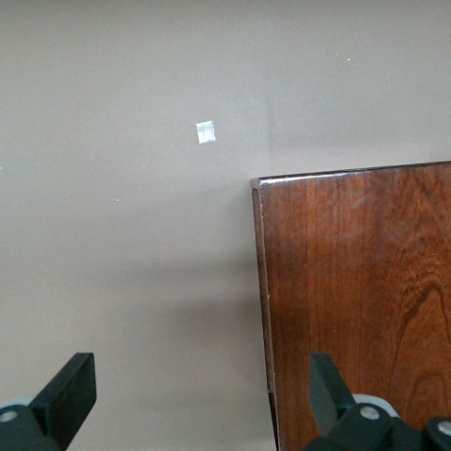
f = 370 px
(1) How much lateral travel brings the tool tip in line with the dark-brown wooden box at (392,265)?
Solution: right by 16.6 centimetres
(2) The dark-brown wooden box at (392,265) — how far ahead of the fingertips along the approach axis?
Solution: 17.6 centimetres
